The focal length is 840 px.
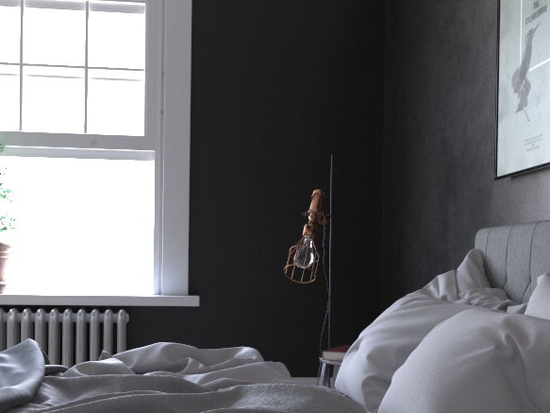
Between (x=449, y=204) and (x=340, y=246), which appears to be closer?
(x=449, y=204)

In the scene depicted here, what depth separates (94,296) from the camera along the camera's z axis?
552cm

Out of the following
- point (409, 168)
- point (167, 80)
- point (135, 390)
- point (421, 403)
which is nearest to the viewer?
point (421, 403)

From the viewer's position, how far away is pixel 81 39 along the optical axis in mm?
5843

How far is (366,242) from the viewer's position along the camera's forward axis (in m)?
6.06

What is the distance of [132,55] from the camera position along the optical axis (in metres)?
5.87

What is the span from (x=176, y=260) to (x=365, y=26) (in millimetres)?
2167

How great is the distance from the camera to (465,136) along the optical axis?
4.35 metres

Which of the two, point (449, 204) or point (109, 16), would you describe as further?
point (109, 16)

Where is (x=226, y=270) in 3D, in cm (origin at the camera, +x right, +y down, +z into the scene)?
(-34, 46, 593)

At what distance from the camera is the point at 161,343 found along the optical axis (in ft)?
10.3

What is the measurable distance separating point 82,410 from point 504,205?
7.49ft

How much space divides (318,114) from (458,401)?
13.4 feet

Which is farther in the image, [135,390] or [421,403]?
[135,390]

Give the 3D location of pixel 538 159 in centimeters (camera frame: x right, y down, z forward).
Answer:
(105, -19, 334)

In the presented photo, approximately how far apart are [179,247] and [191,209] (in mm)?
315

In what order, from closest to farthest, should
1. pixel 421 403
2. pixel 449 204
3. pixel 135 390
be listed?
pixel 421 403
pixel 135 390
pixel 449 204

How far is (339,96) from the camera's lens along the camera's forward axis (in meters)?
6.11

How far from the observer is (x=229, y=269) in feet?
19.5

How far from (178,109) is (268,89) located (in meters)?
0.67

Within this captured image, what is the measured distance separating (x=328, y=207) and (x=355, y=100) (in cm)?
79

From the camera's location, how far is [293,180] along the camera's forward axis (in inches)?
237

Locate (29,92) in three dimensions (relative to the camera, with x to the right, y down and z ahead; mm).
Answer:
(-1655, -764, 5778)
